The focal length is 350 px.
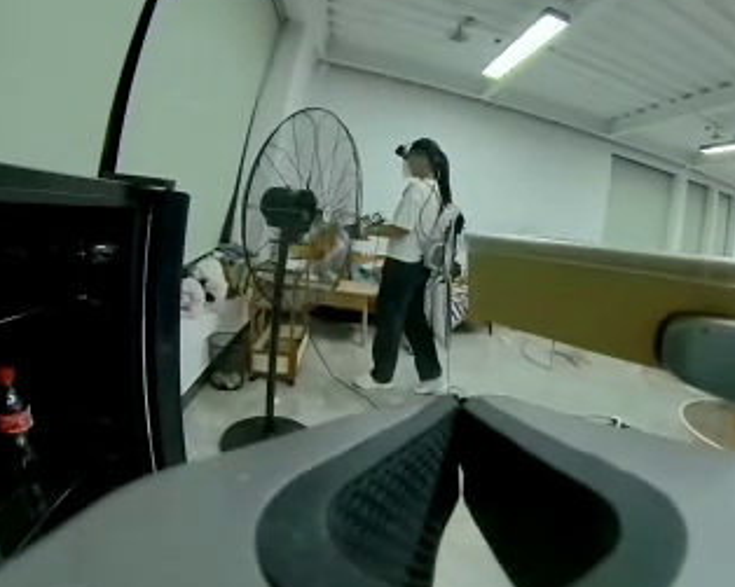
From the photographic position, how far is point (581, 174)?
376.7 cm

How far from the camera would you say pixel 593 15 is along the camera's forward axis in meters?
1.61

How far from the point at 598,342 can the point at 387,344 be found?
2.10 m

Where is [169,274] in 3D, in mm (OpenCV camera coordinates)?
(-311, -21, 548)

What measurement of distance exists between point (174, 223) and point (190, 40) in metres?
1.44

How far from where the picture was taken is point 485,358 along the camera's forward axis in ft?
9.66

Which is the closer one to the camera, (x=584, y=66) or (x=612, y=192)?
(x=584, y=66)

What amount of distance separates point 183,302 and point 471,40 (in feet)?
10.58

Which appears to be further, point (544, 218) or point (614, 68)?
point (544, 218)

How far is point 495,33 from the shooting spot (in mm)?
2472

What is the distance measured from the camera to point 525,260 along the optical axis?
138 mm

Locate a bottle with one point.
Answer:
(5,415)

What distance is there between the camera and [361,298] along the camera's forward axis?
9.639 feet

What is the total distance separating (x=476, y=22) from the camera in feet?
7.82

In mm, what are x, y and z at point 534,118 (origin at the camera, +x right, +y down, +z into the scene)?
(1998, -2133, 3627)

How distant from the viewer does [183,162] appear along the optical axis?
1698 mm

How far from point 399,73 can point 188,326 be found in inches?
128.39

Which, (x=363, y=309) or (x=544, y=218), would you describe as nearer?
(x=363, y=309)
